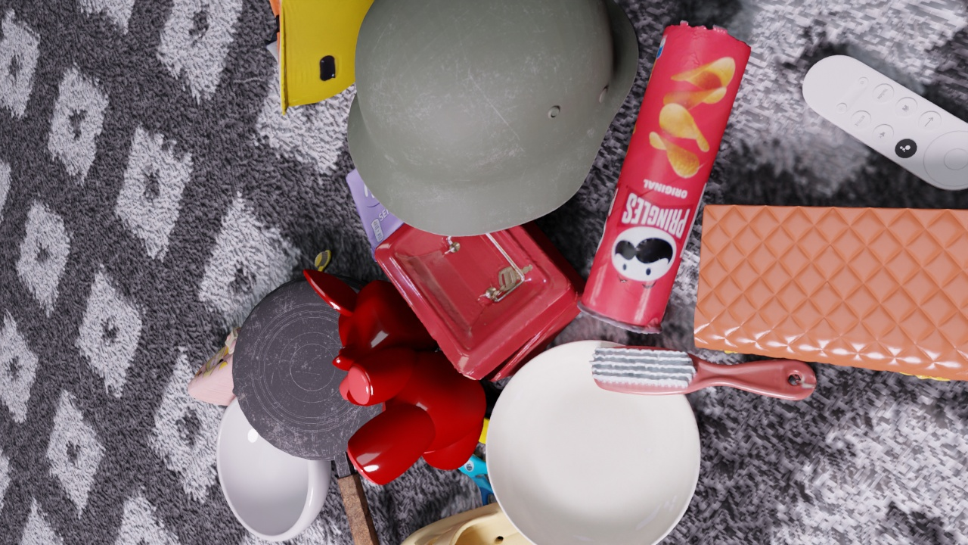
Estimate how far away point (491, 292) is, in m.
0.582
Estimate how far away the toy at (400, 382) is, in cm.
64.8
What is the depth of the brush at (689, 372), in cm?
54.6
